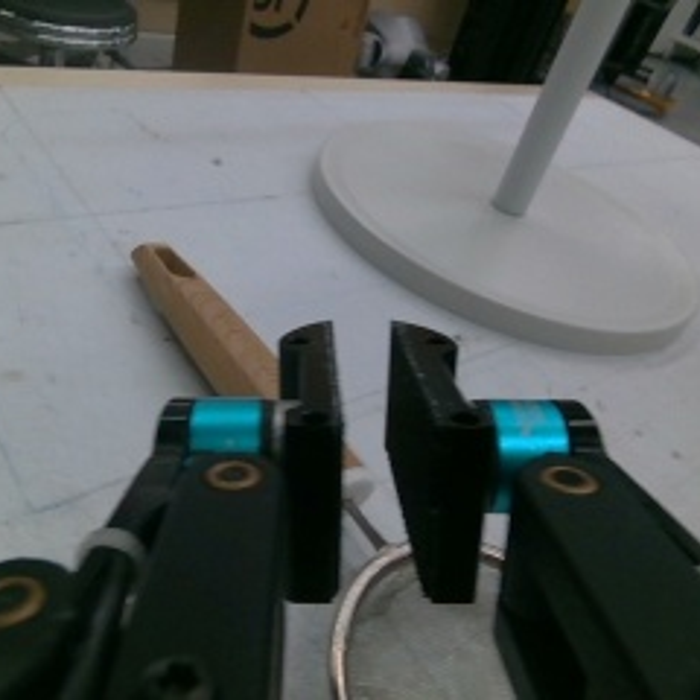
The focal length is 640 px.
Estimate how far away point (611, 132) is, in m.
0.568
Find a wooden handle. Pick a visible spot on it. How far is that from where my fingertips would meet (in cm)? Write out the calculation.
Where the fingertips would meet: pixel (354, 391), depth ≈ 11.4 cm
Wooden handle: pixel (234, 357), depth ≈ 18.4 cm
Forward = object depth − fingertip depth = 18.4 − 11.4 = 7.0 cm
Right of the fingertips ≈ -2.9 cm
Down from the fingertips ≈ -0.5 cm
Total distance = √(forward² + right² + down²) = √(7.0² + (-2.9)² + (-0.5)²) = 7.6 cm
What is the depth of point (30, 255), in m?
0.229
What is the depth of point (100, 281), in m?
0.228
